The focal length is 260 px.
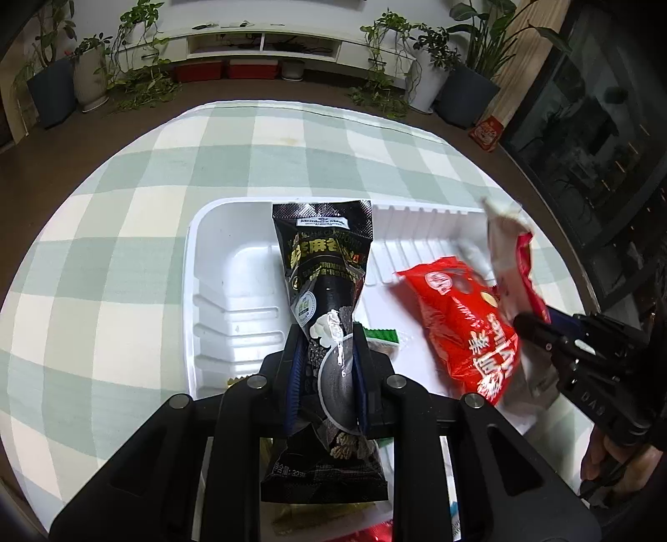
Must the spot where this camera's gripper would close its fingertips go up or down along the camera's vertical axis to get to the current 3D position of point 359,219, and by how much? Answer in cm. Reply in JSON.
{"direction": "up", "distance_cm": 6.0}

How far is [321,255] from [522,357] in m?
0.175

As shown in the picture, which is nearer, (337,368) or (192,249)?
(337,368)

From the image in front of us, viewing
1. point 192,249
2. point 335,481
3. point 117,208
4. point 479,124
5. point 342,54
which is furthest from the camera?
point 479,124

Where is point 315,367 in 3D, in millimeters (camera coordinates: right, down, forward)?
(-4, 40, 98)

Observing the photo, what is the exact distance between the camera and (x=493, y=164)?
1.605 m

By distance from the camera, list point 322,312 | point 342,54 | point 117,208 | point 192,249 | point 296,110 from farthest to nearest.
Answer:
point 342,54
point 296,110
point 117,208
point 192,249
point 322,312

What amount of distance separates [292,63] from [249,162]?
1.813m

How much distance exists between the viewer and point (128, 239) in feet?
0.528

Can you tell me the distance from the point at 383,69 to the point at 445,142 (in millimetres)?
1527

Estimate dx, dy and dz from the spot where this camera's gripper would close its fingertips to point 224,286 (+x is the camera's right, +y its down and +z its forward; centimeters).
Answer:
(-6.6, -2.2, 3.1)

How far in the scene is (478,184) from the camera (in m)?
0.324

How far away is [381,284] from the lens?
0.642 ft

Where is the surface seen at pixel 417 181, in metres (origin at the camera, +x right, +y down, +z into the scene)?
(0.111, -0.103, 0.287)

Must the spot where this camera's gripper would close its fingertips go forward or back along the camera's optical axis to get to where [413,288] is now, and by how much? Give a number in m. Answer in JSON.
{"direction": "forward", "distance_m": 0.042}

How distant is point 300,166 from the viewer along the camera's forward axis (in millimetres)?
243

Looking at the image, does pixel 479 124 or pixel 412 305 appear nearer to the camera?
pixel 412 305

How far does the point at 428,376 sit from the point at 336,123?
0.982 feet

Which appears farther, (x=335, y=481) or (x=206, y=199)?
(x=206, y=199)

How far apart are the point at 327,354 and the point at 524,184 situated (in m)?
2.434

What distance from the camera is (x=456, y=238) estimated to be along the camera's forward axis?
246 millimetres

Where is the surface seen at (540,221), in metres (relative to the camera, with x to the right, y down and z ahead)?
(1.632, -0.347, 1.429)

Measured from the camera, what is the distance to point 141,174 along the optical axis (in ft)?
0.638

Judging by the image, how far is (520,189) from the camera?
1561 mm

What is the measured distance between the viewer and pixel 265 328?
0.156 m

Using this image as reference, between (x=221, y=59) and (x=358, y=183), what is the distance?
1862 mm

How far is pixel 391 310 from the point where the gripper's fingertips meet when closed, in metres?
0.075
